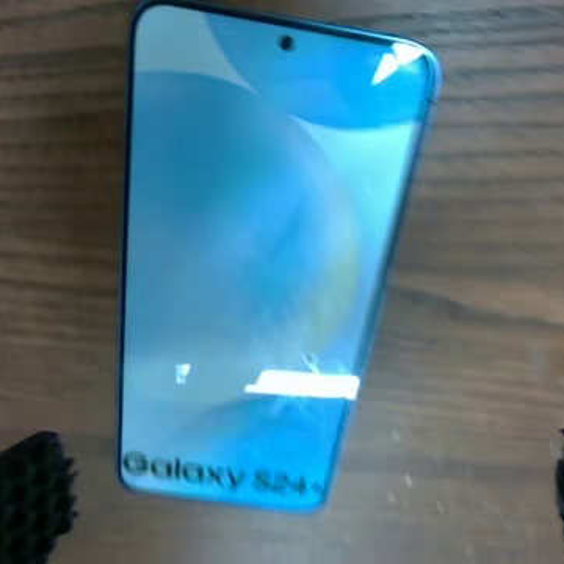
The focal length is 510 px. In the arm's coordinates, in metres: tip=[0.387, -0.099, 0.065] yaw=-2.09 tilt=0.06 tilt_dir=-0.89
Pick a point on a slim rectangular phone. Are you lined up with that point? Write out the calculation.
Slim rectangular phone: at (279, 104)
Where the gripper would land: (293, 318)
Gap right in the picture ≈ -0.003 m
Gap up in the picture ≈ 0.060 m
Picture right, in the arm's axes = (cos(yaw), sin(yaw)) = (cos(-2.09), sin(-2.09)) = (-0.496, -0.868)
Picture up, in the arm's axes = (-sin(yaw), cos(yaw)) = (0.868, -0.496)
Move = gap right × picture right + gap up × picture up = -0.003 × (-0.496, -0.868) + 0.060 × (0.868, -0.496) = (0.054, -0.027) m
Target = tip + move = (0.387, -0.099) + (0.054, -0.027) = (0.441, -0.126) m
Distance to move = √(0.054² + (-0.027)²) = 0.060 m
Lined up (within 0.02 m)? 0.060 ≥ 0.02, so no
